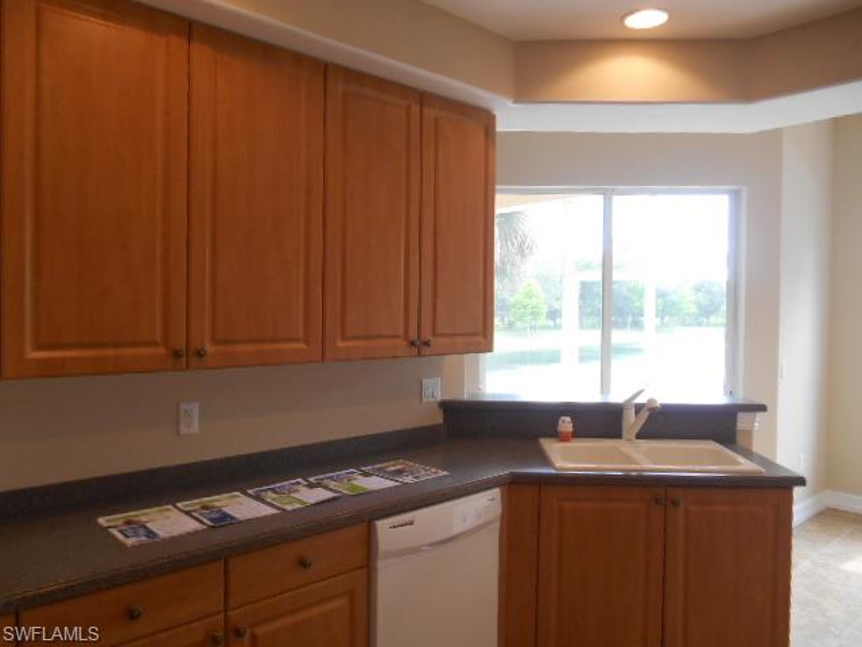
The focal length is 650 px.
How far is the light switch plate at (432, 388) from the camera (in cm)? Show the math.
Endpoints: (430, 377), (430, 402)
Physical size ~ 11.9 cm
Size in the image = 402 - 377 = 25 px
Distance = focal length * physical size / size in the image = 650 * 11.9 / 25 = 309.4 cm
